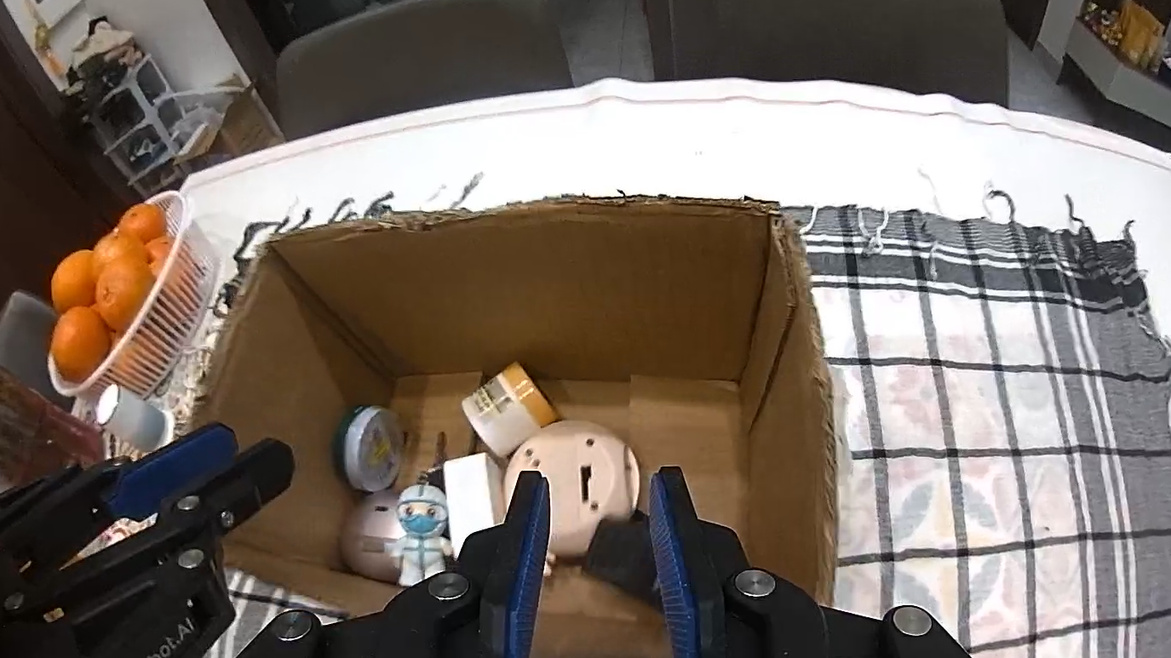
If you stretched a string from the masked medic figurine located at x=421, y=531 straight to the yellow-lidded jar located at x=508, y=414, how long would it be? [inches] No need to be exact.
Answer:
~3 inches
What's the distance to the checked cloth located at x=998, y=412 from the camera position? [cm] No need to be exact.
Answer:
~26 centimeters
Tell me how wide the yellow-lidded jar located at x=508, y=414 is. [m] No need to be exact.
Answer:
~0.04 meters
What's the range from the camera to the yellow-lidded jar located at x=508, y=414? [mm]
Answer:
~265 millimeters
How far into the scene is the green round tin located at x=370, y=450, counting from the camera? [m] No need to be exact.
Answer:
~0.26 meters
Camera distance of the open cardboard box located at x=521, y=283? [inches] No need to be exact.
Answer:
~9 inches
